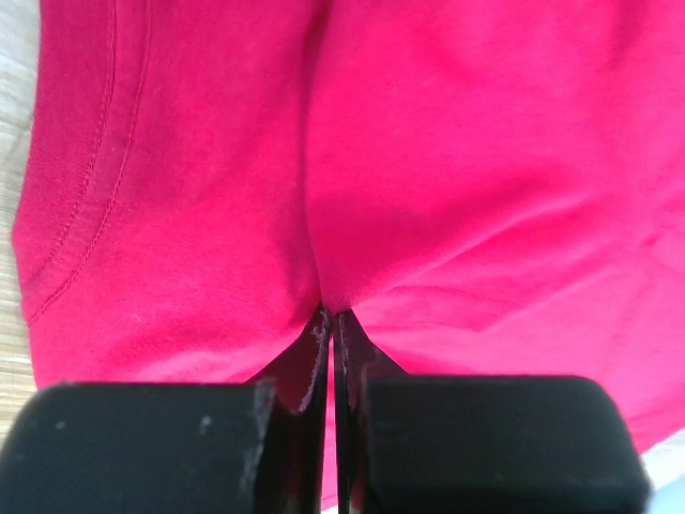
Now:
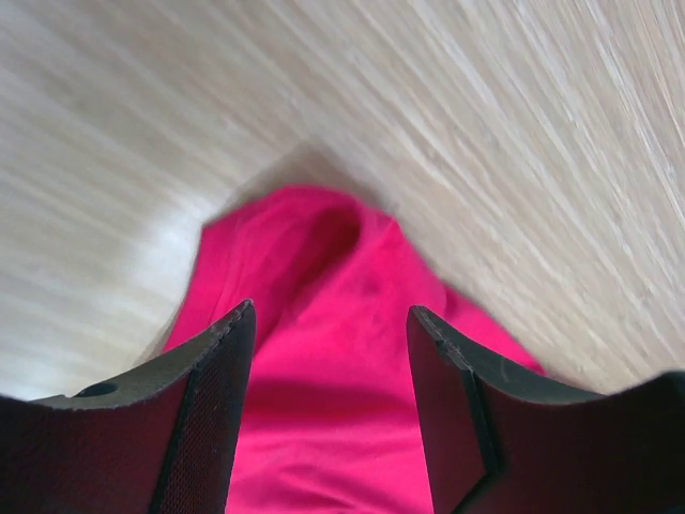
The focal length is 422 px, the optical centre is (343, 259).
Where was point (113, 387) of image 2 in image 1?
on the gripper
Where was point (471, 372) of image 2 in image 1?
on the gripper
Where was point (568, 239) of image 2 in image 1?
out of view
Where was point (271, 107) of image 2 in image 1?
out of view
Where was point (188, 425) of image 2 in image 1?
on the gripper
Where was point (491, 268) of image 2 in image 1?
out of view
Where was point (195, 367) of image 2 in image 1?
on the gripper
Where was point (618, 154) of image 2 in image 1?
out of view
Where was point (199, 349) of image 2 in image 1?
on the gripper
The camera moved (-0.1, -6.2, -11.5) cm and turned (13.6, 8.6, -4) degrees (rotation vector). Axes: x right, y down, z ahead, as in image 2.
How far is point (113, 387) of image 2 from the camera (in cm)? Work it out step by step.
Same point in image 1: it moves with the camera, so can't triangulate
Estimated depth ≈ 7.6 cm
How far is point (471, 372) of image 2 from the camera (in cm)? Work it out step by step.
Same point in image 1: it moves with the camera, so can't triangulate
Estimated depth ≈ 8.5 cm
